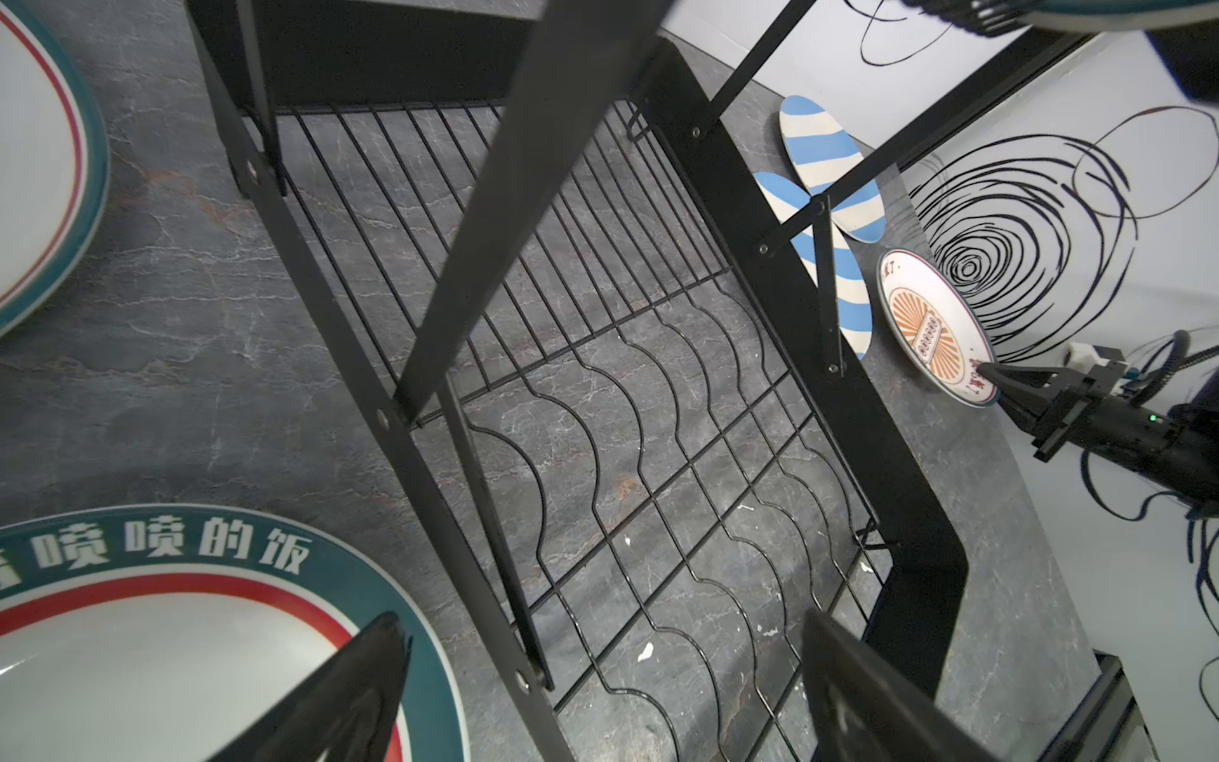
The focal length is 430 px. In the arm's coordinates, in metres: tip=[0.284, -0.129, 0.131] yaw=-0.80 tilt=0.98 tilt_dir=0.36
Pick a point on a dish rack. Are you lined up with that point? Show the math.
Dish rack: at (662, 482)
Where the gripper would land if lowered vertically: (467, 599)
Error right in the picture ≈ 0.108 m
Error up in the picture ≈ 0.058 m
Picture right, in the arm's axes = (cos(yaw), sin(yaw)) = (cos(-0.80), sin(-0.80)) = (0.697, -0.717)
Picture up, in the arm's axes = (-sin(yaw), cos(yaw)) = (0.717, 0.697)
Move = error right · picture right + error up · picture up = 0.108 · (0.697, -0.717) + 0.058 · (0.717, 0.697) = (0.117, -0.037) m
Goal = tip + move = (0.284, -0.129) + (0.117, -0.037) = (0.401, -0.166) m
Distance to move = √(0.117² + (-0.037)²) = 0.123 m
Lined up (within 0.02 m)? 0.123 ≥ 0.02, so no
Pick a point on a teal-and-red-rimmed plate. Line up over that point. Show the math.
Teal-and-red-rimmed plate: at (171, 612)
Where the gripper would land if lowered vertically: (467, 599)
Error right in the picture ≈ -0.099 m
Error up in the picture ≈ -0.001 m
Picture right, in the arm's axes = (cos(yaw), sin(yaw)) = (cos(-0.80), sin(-0.80)) = (0.697, -0.717)
Picture up, in the arm's axes = (-sin(yaw), cos(yaw)) = (0.717, 0.697)
Move = error right · picture right + error up · picture up = -0.099 · (0.697, -0.717) + (-0.001) · (0.717, 0.697) = (-0.070, 0.070) m
Goal = tip + move = (0.284, -0.129) + (-0.070, 0.070) = (0.214, -0.059) m
Distance to move = √((-0.070)² + 0.070²) = 0.099 m
Lined up before the move (within 0.02 m)? 0.099 ≥ 0.02, so no
